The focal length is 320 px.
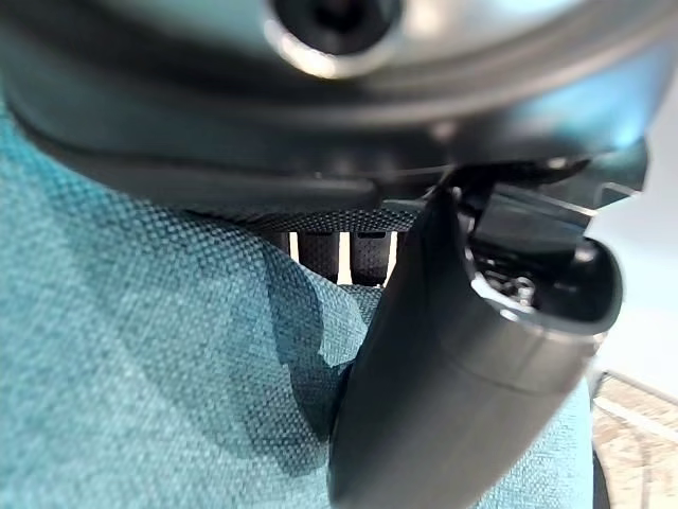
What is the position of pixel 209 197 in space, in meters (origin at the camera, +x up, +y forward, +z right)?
(0.015, 0.068, -0.031)

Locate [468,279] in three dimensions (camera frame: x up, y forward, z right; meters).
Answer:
(-0.003, 0.064, 0.023)

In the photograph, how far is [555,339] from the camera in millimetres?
65

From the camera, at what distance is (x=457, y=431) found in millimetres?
80

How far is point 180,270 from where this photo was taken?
84 millimetres

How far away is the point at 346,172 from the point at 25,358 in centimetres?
7.3

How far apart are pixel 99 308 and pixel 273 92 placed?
6.3 cm

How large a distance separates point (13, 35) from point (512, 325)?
0.09 m

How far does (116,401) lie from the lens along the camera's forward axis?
0.235 feet

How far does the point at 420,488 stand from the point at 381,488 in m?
0.01

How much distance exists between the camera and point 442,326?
7.0 centimetres

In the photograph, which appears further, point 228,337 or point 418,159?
point 228,337

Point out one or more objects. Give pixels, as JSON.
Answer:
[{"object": "fabric", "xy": [158, 404]}]

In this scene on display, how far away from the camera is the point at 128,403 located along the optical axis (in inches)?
2.87

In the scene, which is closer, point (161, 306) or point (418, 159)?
point (418, 159)

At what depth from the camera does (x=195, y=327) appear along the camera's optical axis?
0.275ft

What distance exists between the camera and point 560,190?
0.06 metres
